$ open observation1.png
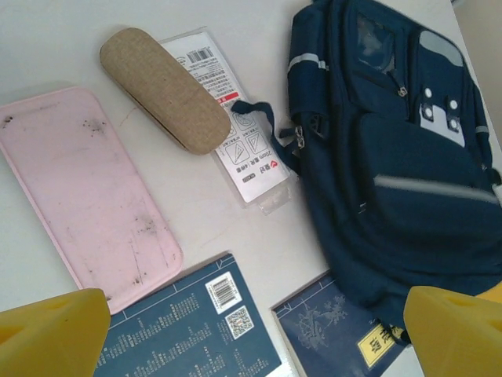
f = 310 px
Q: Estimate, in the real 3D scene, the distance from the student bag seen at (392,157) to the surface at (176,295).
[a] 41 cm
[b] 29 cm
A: b
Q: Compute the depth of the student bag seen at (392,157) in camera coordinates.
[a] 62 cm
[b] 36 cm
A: b
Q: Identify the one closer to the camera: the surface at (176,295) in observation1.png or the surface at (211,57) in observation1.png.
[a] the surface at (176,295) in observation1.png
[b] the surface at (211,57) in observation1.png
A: a
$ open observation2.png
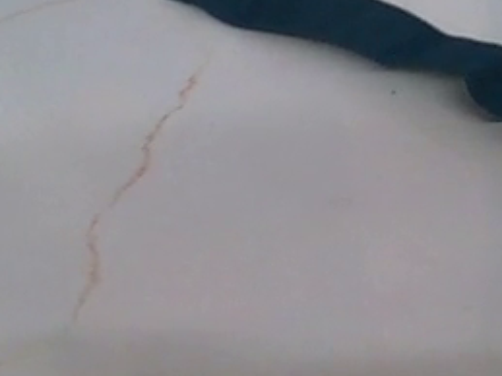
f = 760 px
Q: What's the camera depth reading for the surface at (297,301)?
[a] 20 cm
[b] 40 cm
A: a
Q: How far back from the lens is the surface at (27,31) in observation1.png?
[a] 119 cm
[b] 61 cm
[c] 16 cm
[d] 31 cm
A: d
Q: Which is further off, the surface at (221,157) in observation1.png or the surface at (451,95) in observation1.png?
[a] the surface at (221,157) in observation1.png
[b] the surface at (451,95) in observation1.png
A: b
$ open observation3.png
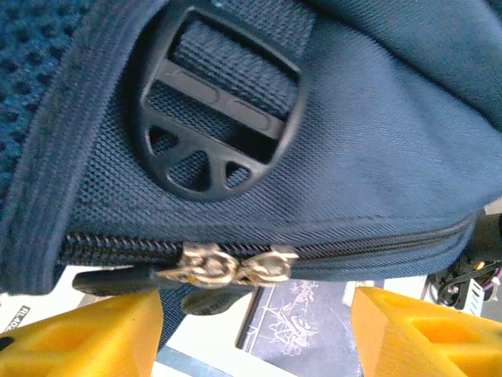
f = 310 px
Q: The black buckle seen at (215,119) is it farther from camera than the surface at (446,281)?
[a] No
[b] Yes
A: a
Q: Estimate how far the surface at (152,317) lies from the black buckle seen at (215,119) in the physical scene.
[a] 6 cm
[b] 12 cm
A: a
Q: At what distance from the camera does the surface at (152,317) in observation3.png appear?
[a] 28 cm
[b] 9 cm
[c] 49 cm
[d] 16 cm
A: b
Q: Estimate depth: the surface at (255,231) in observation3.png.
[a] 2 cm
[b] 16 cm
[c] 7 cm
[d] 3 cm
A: c
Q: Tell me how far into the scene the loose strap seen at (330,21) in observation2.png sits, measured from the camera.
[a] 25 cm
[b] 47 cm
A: a
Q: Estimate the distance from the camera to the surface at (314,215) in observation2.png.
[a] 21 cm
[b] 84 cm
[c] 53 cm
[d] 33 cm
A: a
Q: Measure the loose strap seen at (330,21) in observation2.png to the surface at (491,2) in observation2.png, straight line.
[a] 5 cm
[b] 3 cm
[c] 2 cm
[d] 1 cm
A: a
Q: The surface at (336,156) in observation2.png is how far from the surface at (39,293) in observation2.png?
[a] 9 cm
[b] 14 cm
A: a
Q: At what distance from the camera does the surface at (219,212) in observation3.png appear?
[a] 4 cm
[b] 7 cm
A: b
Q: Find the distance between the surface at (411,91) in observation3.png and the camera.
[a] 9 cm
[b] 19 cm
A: a
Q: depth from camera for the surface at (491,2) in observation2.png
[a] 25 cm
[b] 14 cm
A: a
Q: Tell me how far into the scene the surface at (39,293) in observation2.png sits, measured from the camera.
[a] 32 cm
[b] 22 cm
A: b
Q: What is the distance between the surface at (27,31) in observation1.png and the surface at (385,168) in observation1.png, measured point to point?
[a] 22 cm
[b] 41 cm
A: b
